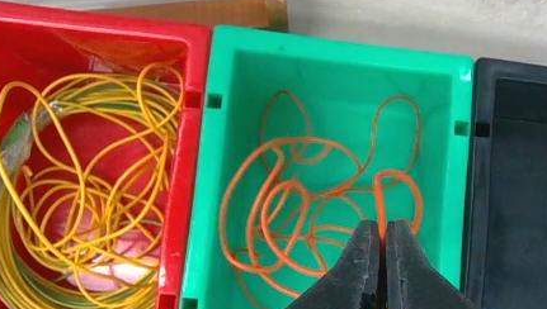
Depth to the red bin seen at 31,12, please. Give it in cm. Use a full sentence. Answer: The red bin seen at 31,12 lies at roughly 26.6 cm from the camera.
Depth check: which is nearer the camera, the spot at 394,24 or the green bin seen at 329,65? Use a full sentence. Answer: Of the spot at 394,24 and the green bin seen at 329,65, the shallower in depth is the green bin seen at 329,65.
19 cm: is the spot at 273,147 farther than that from the camera? Return a boolean. Answer: true
The spot at 490,85 is how far from the camera? Give it in cm. Use a full sentence. Answer: The spot at 490,85 has a depth from the camera of 24.3 cm.
